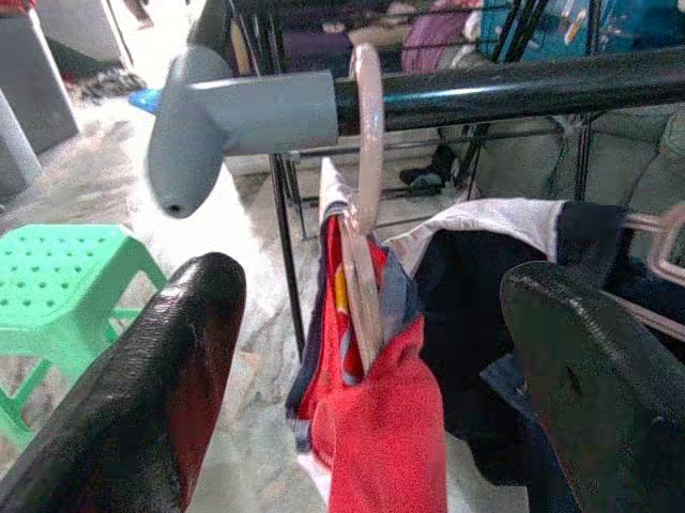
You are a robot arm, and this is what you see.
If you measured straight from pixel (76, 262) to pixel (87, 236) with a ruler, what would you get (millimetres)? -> roughly 70 millimetres
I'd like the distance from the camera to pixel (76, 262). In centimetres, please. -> roughly 71.5 centimetres
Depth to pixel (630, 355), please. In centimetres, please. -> roughly 6.3 centimetres
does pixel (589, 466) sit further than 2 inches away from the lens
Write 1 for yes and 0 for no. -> 1
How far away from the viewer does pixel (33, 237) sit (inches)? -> roughly 30.2 inches
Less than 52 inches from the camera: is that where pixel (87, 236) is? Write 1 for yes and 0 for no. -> 1
